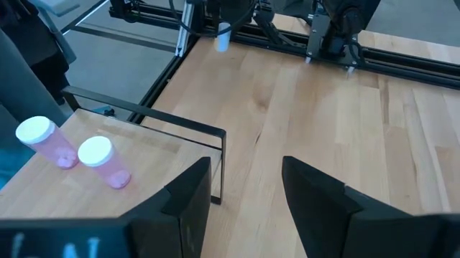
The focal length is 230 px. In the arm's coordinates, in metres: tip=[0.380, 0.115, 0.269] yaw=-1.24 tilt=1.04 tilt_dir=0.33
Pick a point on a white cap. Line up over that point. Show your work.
White cap: at (36, 129)
Going straight down, the gripper lands: below the picture
Offset right in the picture ≈ -0.184 m
Offset up in the picture ≈ 0.074 m
Picture right, in the arm's axes = (cos(yaw), sin(yaw)) = (cos(-1.24), sin(-1.24)) = (0.325, -0.946)
Picture up, in the arm's axes = (-sin(yaw), cos(yaw)) = (0.946, 0.325)
Move = offset right * picture right + offset up * picture up = -0.184 * (0.325, -0.946) + 0.074 * (0.946, 0.325) = (0.010, 0.198) m
New position = tip + move = (0.380, 0.115) + (0.010, 0.198) = (0.390, 0.313) m
Distance to move = sqrt(0.010^2 + 0.198^2) = 0.198 m
Lined up already (within 0.02 m)? 0.198 >= 0.02, so no
